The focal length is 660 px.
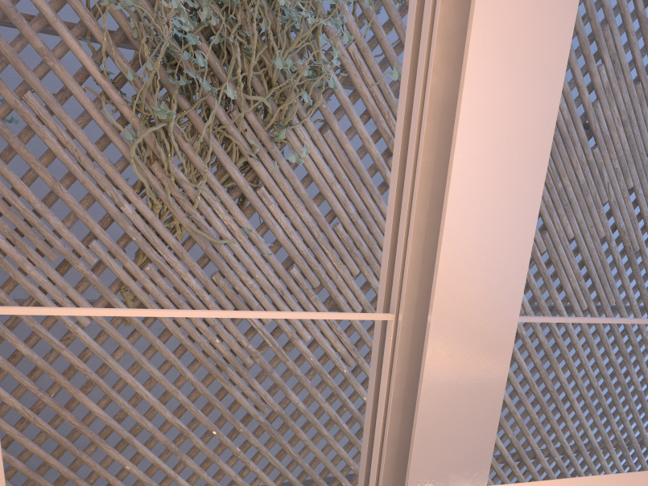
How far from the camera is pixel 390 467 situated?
103 centimetres

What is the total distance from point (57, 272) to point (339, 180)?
1.07 meters

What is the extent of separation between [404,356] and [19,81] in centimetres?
303

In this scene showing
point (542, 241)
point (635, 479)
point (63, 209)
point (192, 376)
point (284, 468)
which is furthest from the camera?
point (63, 209)

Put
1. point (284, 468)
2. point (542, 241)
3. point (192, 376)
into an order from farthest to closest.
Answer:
1. point (542, 241)
2. point (284, 468)
3. point (192, 376)

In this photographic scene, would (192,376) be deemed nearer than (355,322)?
Yes

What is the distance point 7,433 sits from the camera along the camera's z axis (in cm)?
211

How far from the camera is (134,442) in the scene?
2314mm

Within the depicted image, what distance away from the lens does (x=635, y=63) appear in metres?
3.41

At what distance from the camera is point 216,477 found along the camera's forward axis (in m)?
2.55

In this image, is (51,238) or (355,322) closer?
(51,238)

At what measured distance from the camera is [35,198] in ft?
7.11

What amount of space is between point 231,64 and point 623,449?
2.92 m

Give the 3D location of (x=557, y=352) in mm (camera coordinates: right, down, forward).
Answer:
(1695, 755, 4932)

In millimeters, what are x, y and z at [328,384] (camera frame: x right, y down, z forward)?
(20, 542, 2721)

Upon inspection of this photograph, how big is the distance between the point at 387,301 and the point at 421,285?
0.22 ft

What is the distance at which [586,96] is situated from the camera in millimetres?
3262

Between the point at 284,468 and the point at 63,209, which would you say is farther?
the point at 63,209

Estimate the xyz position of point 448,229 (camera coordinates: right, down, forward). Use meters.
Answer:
(0.16, -0.01, 0.95)

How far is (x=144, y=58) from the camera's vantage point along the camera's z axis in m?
2.34

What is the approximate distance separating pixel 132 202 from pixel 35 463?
2006mm

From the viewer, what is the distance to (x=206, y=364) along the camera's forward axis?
245 cm

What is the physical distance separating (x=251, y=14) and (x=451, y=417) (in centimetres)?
181
